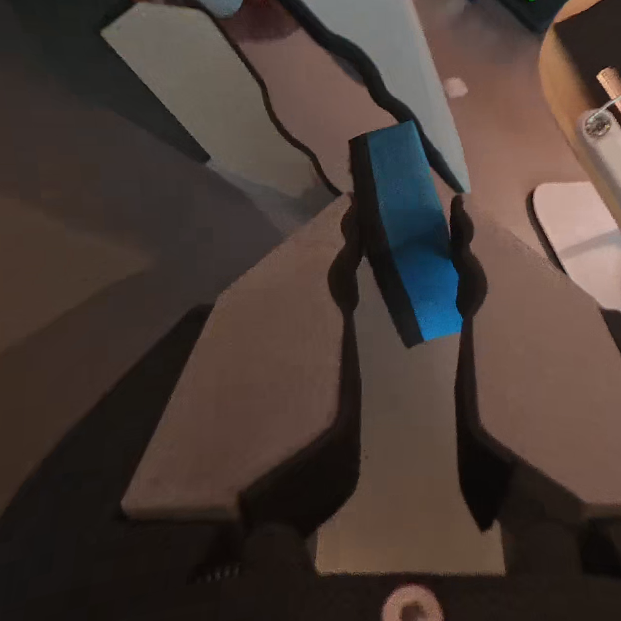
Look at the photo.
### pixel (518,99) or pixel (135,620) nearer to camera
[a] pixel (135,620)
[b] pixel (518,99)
a

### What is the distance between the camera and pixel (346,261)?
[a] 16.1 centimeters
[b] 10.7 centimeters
b

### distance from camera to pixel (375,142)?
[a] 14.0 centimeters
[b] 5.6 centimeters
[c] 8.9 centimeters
a

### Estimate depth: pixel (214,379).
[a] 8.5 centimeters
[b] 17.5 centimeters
a

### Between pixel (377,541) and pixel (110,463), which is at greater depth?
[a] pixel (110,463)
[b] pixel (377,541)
b

